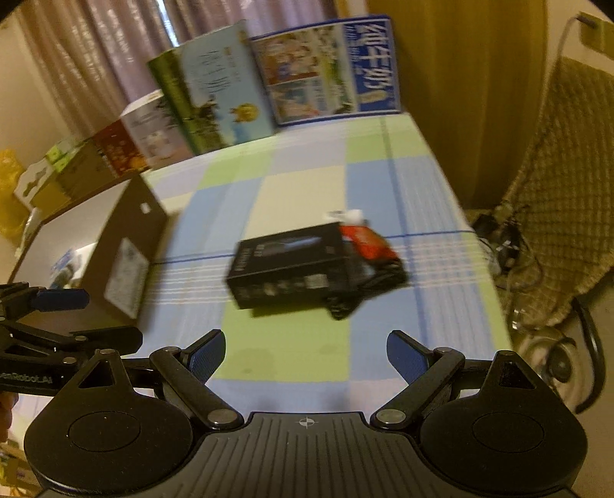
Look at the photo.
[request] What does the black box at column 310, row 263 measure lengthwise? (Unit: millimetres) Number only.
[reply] 135
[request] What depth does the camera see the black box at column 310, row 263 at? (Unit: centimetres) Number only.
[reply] 27.5
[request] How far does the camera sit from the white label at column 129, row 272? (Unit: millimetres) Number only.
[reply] 350
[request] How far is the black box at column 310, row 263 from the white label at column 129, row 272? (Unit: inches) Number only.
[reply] 10.4
